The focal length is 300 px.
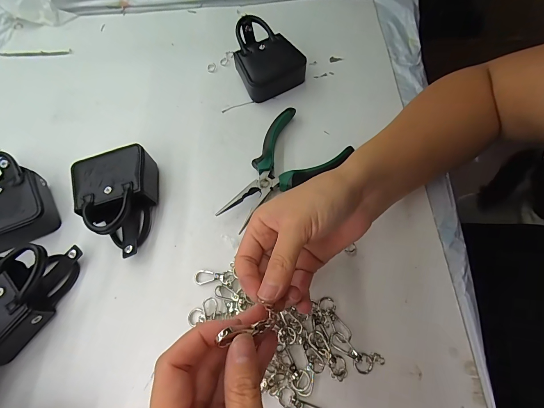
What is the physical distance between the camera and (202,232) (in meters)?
0.306

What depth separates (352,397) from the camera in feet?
0.782

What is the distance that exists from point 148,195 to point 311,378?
22.3cm

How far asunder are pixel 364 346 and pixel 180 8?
51.9 centimetres

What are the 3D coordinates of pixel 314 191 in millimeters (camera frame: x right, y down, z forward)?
(31, -9, 215)

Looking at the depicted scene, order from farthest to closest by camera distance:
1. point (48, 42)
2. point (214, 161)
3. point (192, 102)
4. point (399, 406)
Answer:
point (48, 42), point (192, 102), point (214, 161), point (399, 406)

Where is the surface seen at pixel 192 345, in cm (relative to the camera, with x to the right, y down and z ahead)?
(-4.1, 7.3, 15.4)

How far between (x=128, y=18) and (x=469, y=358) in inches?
23.82

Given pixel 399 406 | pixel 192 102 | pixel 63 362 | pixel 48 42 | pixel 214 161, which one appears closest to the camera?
pixel 399 406

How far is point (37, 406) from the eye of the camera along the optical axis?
244 mm

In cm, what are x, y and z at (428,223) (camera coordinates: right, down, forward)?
(15.7, 2.0, 29.9)

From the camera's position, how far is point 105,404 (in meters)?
0.247

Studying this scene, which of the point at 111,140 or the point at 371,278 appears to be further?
the point at 111,140

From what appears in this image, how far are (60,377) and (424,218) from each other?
0.366 metres

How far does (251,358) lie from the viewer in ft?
0.525

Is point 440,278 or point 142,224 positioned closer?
point 440,278

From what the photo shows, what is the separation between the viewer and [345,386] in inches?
9.51

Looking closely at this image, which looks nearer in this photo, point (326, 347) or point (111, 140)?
point (326, 347)

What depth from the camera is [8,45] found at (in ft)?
1.457

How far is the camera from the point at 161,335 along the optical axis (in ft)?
0.879

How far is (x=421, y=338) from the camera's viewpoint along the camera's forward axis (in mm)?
255

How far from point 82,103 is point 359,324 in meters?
0.422

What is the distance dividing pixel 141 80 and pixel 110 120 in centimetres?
7.0
